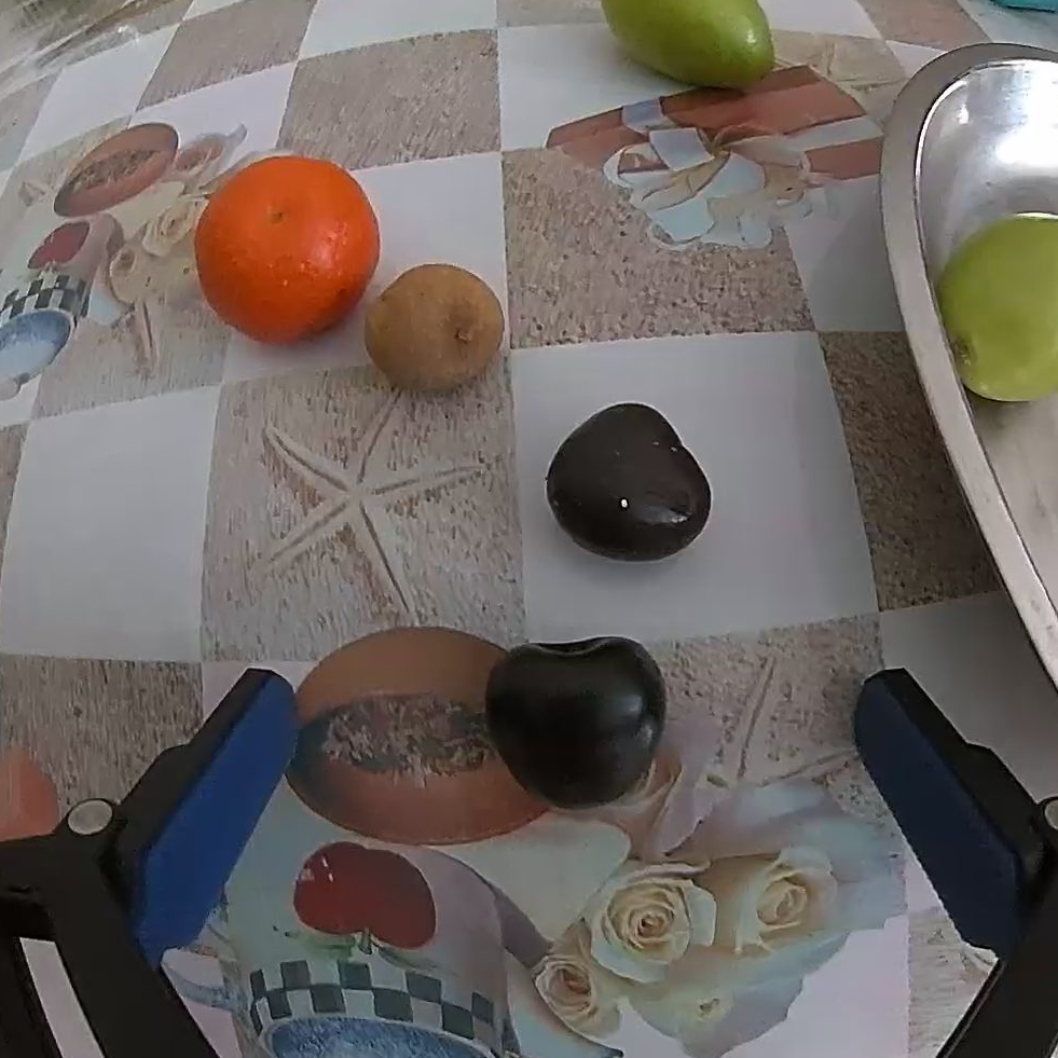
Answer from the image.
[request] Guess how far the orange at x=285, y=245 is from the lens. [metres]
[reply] Roughly 0.113 m from the viewpoint.
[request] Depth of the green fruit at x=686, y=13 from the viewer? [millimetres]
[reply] Its depth is about 140 mm.
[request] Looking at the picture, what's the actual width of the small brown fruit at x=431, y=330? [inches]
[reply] Approximately 1.0 in.
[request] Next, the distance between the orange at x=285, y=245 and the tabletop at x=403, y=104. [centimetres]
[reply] It comes to 8.2 cm.
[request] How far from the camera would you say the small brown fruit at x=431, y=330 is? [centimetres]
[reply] It's 11.7 cm away.
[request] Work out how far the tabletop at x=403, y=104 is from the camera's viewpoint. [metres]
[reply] 0.164 m or so.
